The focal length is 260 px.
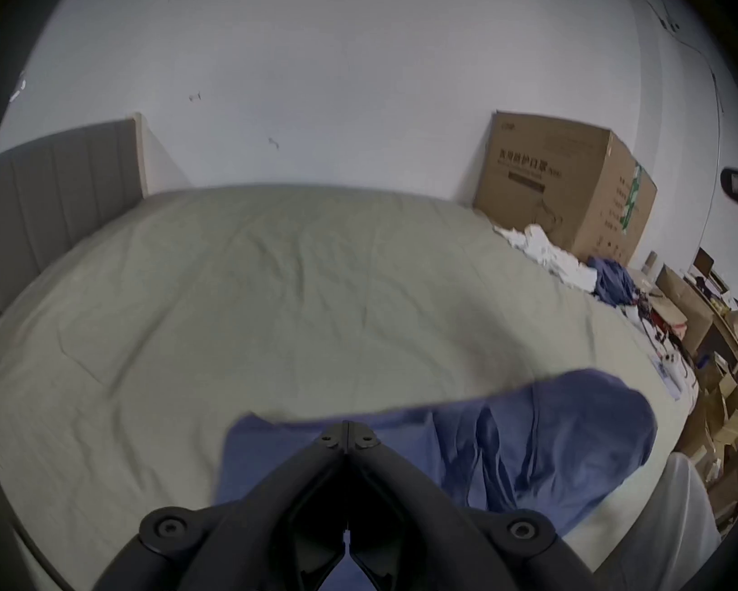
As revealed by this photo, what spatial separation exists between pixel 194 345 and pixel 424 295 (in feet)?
1.035

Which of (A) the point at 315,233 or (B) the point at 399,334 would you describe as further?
(A) the point at 315,233

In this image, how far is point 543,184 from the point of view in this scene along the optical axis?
0.723 m

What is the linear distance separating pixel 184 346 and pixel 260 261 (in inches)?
7.94

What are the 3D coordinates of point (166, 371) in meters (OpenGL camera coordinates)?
(-0.199, -0.072, -0.193)

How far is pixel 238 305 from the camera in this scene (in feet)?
0.963

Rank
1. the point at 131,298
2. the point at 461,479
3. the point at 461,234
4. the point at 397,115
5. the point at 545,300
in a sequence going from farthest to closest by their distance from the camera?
the point at 397,115, the point at 461,234, the point at 545,300, the point at 131,298, the point at 461,479

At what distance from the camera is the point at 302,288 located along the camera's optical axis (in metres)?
0.343

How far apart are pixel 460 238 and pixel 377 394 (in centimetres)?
54.2

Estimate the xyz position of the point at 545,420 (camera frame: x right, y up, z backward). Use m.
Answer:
(0.175, -0.117, -0.192)

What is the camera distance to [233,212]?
576 millimetres

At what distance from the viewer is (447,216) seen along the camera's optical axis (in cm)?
83.0

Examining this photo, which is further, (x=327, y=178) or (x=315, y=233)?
(x=327, y=178)

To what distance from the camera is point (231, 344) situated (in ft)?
0.788

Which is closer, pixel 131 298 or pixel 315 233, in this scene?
pixel 131 298

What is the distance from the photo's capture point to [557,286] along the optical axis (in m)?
0.540

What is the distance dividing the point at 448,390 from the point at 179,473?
0.255m

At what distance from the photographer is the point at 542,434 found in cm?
18.0

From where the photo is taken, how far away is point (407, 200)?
3.010 ft

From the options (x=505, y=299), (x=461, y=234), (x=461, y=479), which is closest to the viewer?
(x=461, y=479)

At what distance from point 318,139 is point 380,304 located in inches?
33.03

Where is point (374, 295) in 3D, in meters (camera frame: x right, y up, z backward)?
(0.008, 0.000, -0.359)

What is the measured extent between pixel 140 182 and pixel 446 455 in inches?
50.07
